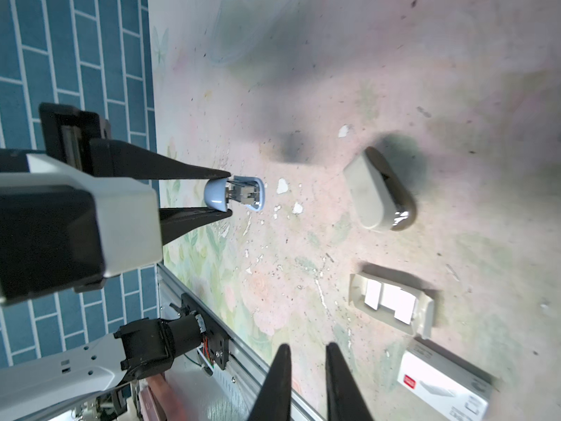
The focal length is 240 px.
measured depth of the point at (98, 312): 0.663 meters
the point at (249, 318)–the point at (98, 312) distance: 0.521 meters
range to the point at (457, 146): 0.153 meters
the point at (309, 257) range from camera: 0.267 meters
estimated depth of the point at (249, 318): 0.374 meters
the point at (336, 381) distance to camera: 0.069 meters
